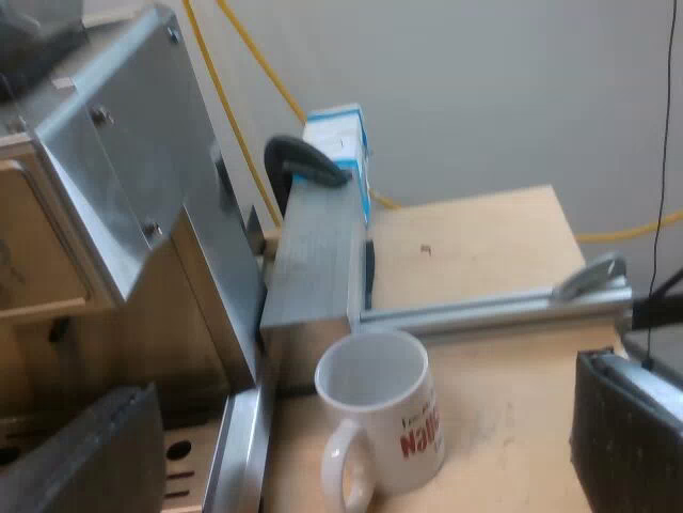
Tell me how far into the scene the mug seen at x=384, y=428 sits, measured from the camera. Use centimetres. 42.9 cm
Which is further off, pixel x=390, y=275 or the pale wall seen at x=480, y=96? The pale wall seen at x=480, y=96
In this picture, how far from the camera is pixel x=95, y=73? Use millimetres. 349 mm
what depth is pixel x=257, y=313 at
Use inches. 22.0 in
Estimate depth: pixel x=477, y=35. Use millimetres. 1114 mm
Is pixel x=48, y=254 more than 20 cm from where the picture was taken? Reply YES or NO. YES
